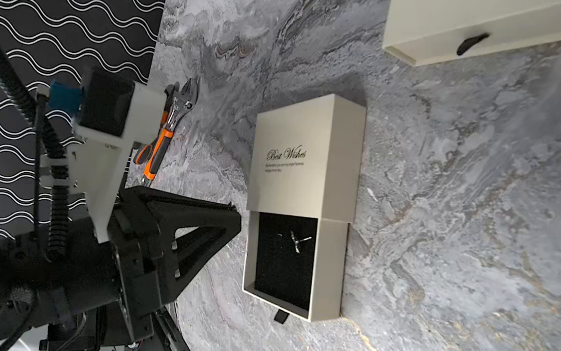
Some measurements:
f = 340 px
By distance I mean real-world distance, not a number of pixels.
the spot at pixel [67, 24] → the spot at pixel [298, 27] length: 49.0 centimeters
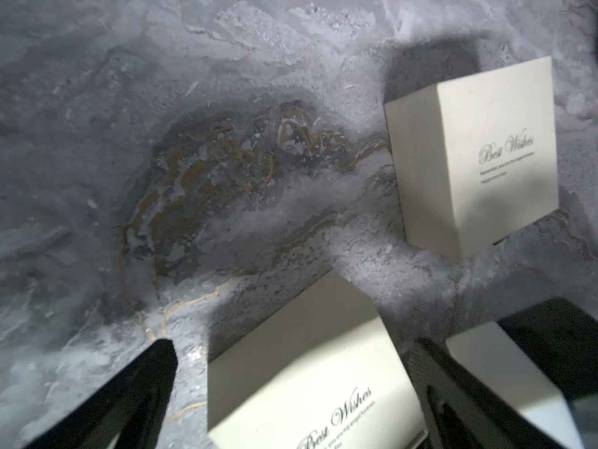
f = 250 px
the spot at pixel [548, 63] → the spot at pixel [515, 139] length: 4.2 centimeters
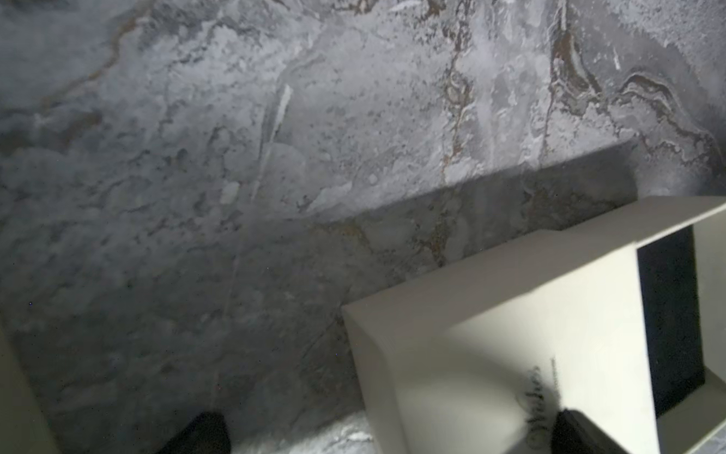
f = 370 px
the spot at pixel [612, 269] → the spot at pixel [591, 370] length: 2.4 centimeters
